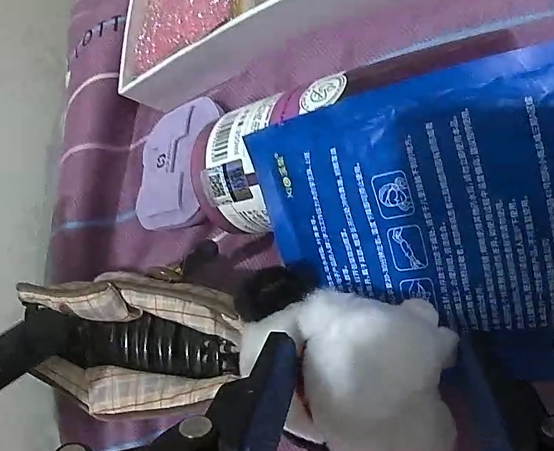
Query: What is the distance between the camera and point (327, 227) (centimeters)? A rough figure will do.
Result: 14 cm
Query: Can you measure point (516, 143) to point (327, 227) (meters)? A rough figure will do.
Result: 0.07 m
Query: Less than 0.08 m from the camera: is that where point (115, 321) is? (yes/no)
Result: No
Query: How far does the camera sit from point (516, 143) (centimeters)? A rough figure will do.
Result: 10 cm
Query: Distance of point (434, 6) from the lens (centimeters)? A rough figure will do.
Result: 16 cm
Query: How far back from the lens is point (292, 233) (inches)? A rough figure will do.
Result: 6 in
